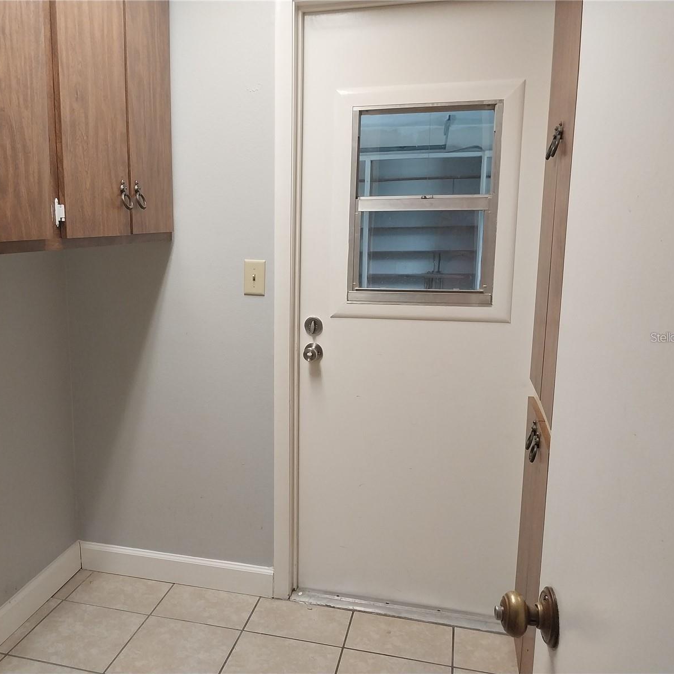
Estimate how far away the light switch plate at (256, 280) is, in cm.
227.8
